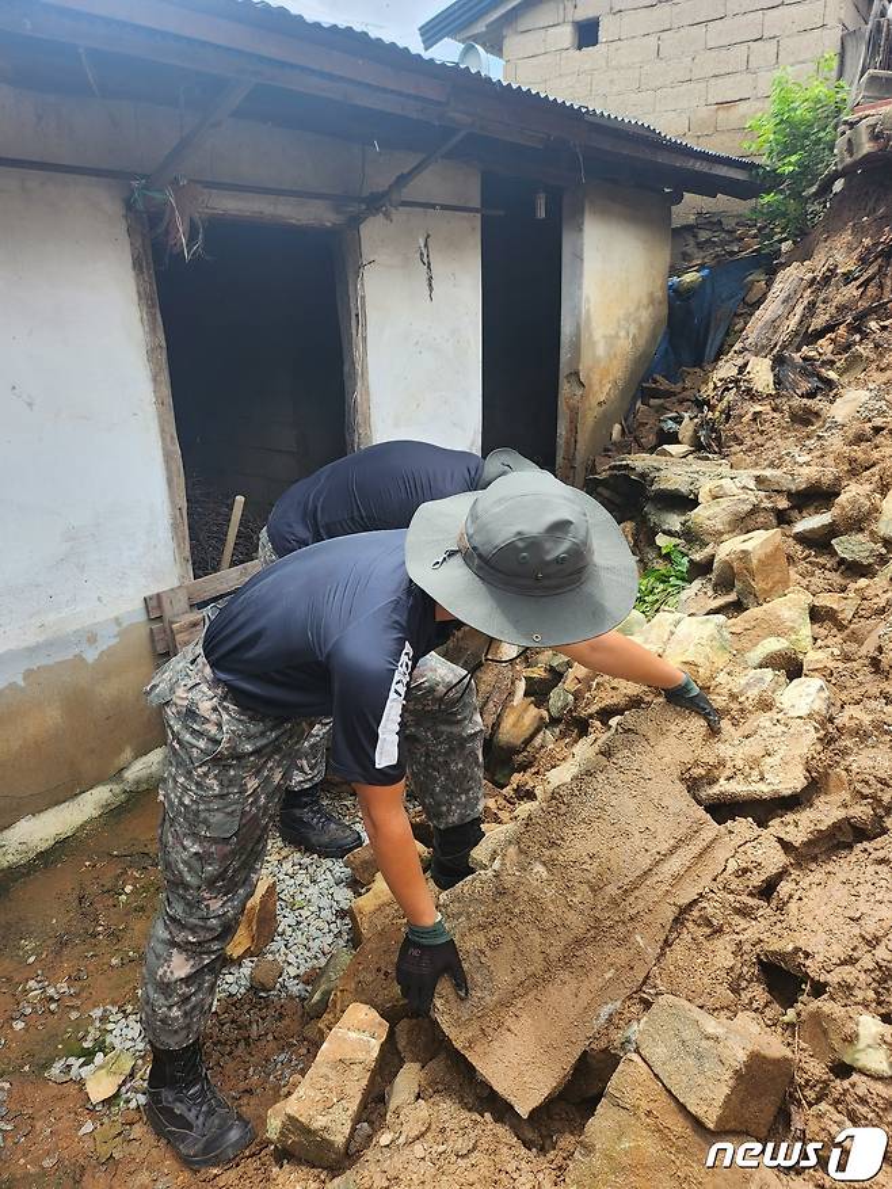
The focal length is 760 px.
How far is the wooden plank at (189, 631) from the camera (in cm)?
433.6
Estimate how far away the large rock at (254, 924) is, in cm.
320.1
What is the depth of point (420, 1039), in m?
2.357
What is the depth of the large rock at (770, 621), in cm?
329.1
